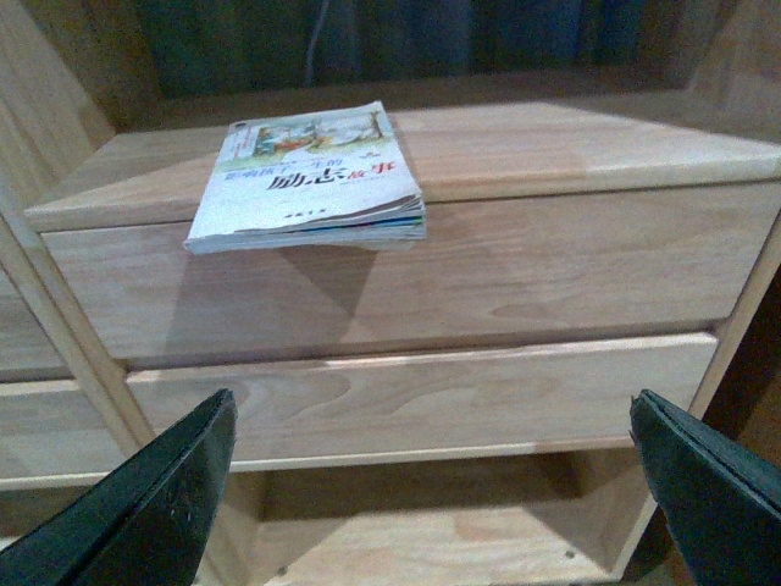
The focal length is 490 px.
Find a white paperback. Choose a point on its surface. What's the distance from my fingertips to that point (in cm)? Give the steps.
Where the fingertips would meet: at (428, 408), depth ≈ 10.0 cm
White paperback: at (310, 171), depth ≈ 33.6 cm
Forward = object depth − fingertip depth = 33.6 − 10.0 = 23.6 cm
Right of the fingertips ≈ -6.3 cm
Down from the fingertips ≈ -11.1 cm
Distance = √(forward² + right² + down²) = √(23.6² + (-6.3)² + (-11.1)²) = 26.8 cm
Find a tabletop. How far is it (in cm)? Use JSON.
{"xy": [548, 136], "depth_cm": 40.2}
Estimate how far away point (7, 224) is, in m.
0.349
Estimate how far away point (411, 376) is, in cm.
46.5
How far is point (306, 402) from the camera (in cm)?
48.3
